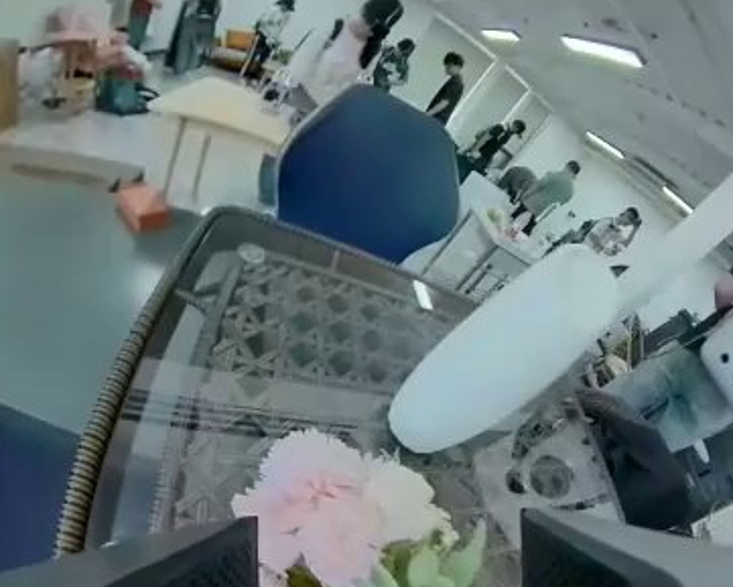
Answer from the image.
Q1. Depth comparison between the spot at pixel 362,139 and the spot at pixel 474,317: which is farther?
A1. The spot at pixel 362,139 sits farther back.

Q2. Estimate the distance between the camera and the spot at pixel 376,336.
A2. The camera is 34.8 centimeters from the spot at pixel 376,336.

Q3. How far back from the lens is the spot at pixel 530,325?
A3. The spot at pixel 530,325 sits about 16.5 centimeters away.

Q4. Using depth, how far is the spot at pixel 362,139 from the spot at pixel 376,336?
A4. It's about 49.7 centimeters.

